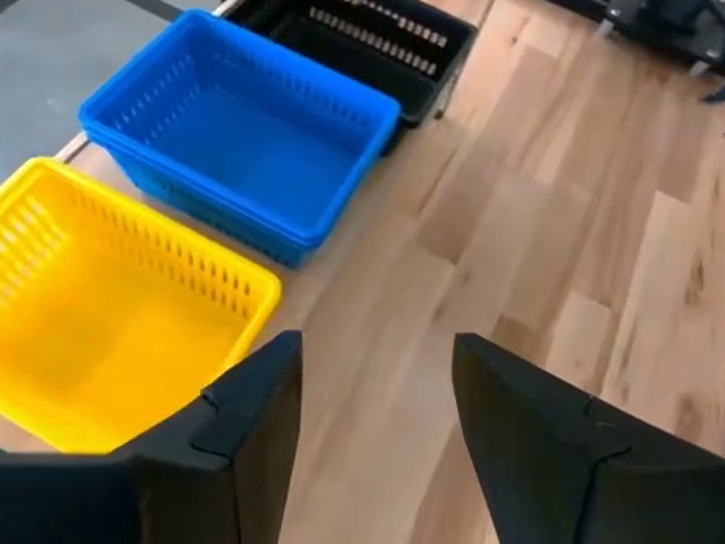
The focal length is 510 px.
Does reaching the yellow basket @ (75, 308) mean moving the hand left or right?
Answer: That's left.
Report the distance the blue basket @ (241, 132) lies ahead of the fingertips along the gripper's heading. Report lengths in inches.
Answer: Around 10.8 in to go.
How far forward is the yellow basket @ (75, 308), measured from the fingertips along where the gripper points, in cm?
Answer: Approximately 18.6 cm.
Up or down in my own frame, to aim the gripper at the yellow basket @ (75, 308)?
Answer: Shift down.
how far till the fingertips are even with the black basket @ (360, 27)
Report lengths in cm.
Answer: About 37.0 cm, forward only.
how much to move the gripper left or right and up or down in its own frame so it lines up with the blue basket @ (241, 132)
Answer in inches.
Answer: You'd move 3.2 in left and 1.0 in up.
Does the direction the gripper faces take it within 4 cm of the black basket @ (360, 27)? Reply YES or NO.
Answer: NO
